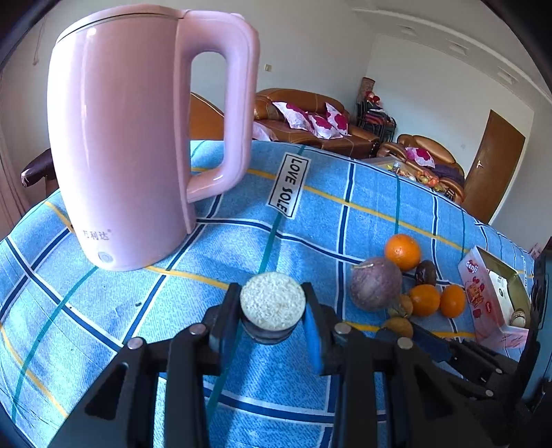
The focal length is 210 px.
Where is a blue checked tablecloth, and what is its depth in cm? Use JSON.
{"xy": [310, 214], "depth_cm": 24.3}
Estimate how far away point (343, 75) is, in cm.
274.3
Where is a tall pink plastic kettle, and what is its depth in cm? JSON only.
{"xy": [137, 131], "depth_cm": 10.9}
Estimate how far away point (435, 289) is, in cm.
16.1
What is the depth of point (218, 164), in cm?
27.0
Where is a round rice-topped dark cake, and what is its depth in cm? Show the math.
Pixel: (271, 305)
Edge pixels: (242, 288), (296, 323)
Size in pixels = √((296 - 242)² + (323 - 288)²) = 64 px
Real size ≈ 3.0 cm
Distance = focal length × real size / size in pixels = 210 × 3.0 / 64 = 9.8 cm
